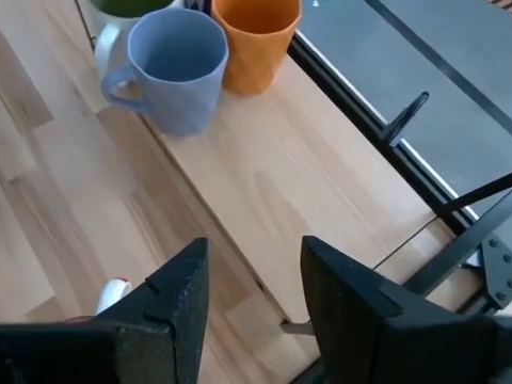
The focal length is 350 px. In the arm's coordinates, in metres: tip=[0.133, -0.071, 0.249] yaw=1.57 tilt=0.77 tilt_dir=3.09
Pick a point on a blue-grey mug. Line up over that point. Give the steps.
Blue-grey mug: pixel (177, 49)
Spot straight below the gripper: (221, 314)
Offset right in the image ≈ -0.050 m
Offset up in the image ≈ 0.241 m
Image right, in the arm's axes = (cos(yaw), sin(yaw)) = (cos(1.57), sin(1.57)) = (0.001, 1.000)
Image up, in the arm's axes = (-sin(yaw), cos(yaw)) = (-1.000, 0.001)
Move = offset right * image right + offset up * image up = -0.050 * (0.001, 1.000) + 0.241 * (-1.000, 0.001) = (-0.241, -0.050) m
Goal = tip + move = (0.133, -0.071) + (-0.241, -0.050) = (-0.108, -0.121) m
Distance to move = sqrt((-0.241)^2 + (-0.050)^2) = 0.246 m
Lined up to begin with (within 0.02 m)? 0.246 >= 0.02, so no
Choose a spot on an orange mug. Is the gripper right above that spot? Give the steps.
Orange mug: pixel (257, 21)
Spot straight below the gripper: (221, 314)
Offset right in the image ≈ 0.034 m
Offset up in the image ≈ 0.296 m
Image right, in the arm's axes = (cos(yaw), sin(yaw)) = (cos(1.57), sin(1.57)) = (0.001, 1.000)
Image up, in the arm's axes = (-sin(yaw), cos(yaw)) = (-1.000, 0.001)
Move = offset right * image right + offset up * image up = 0.034 * (0.001, 1.000) + 0.296 * (-1.000, 0.001) = (-0.296, 0.034) m
Goal = tip + move = (0.133, -0.071) + (-0.296, 0.034) = (-0.163, -0.037) m
Distance to move = sqrt((-0.296)^2 + 0.034^2) = 0.298 m
Lined up (within 0.02 m)? 0.298 >= 0.02, so no
